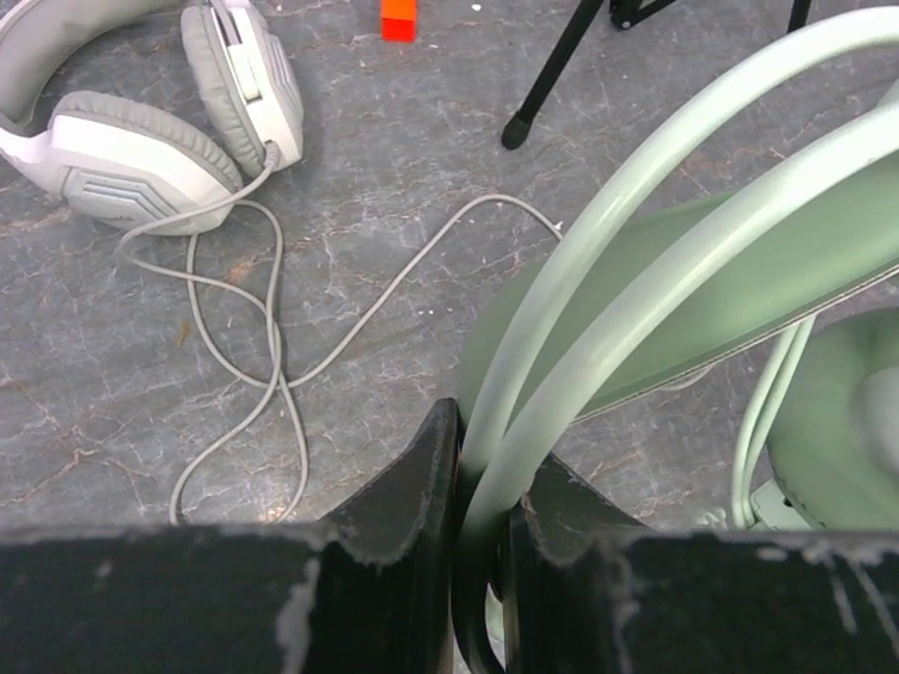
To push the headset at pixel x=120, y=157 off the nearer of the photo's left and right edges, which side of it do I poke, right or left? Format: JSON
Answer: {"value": "right"}
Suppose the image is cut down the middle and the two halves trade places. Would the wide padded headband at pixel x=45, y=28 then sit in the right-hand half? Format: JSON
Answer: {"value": "yes"}
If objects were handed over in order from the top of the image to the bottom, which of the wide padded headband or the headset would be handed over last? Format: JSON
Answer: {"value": "the headset"}
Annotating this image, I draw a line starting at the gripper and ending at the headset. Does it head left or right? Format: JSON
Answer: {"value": "left"}
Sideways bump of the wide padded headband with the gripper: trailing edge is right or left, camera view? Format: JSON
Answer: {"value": "right"}
